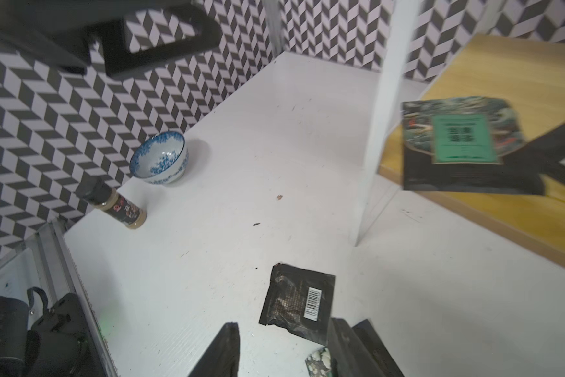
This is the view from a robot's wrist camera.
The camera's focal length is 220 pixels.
- Pushing it away from the image centre, which direction does the blue-white bowl at (161, 158) go: right or left?
- left
- Would it be a mistake to describe the spice bottle at (118, 208) as being to the right of the black sachet at (299, 300) in this photo?
- yes
- To keep the part of the blue-white bowl at (161, 158) in view, which half of the photo should you cover, the right or left?
- right
